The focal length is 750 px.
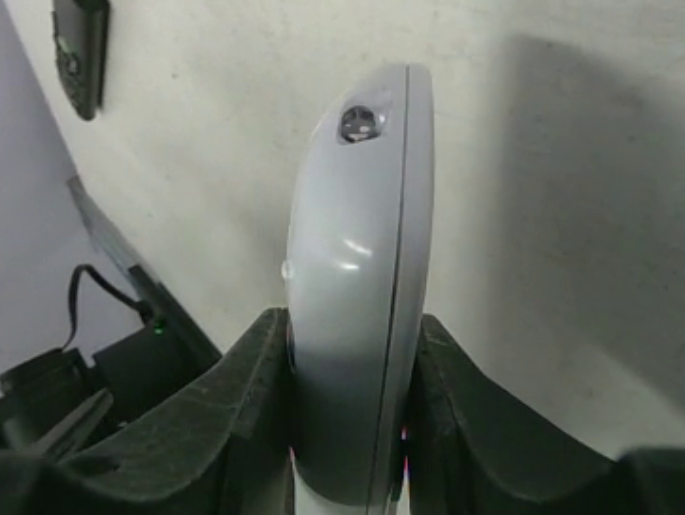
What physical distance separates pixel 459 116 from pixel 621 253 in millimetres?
42

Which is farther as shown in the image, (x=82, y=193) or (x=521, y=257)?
(x=82, y=193)

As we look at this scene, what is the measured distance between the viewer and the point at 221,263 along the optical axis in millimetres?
371

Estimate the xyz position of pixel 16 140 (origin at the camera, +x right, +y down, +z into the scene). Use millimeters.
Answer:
(-317, -114, 725)

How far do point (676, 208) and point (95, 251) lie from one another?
0.772 meters

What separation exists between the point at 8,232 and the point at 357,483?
72.1 cm

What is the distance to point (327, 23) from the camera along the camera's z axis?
17.3 cm

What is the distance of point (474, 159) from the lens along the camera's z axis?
14.7 centimetres

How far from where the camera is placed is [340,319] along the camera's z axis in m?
0.105

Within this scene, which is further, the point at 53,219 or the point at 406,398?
the point at 53,219

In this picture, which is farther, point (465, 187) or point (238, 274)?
point (238, 274)

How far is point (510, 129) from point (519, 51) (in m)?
0.016

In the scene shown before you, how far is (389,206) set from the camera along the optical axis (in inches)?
3.90

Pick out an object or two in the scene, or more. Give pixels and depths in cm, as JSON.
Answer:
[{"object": "cover", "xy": [78, 27], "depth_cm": 34.9}]

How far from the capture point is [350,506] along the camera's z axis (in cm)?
13.1

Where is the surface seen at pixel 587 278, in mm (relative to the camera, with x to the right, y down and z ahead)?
(45, 4, 134)

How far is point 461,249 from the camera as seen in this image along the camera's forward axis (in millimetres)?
168

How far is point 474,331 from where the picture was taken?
0.180 metres
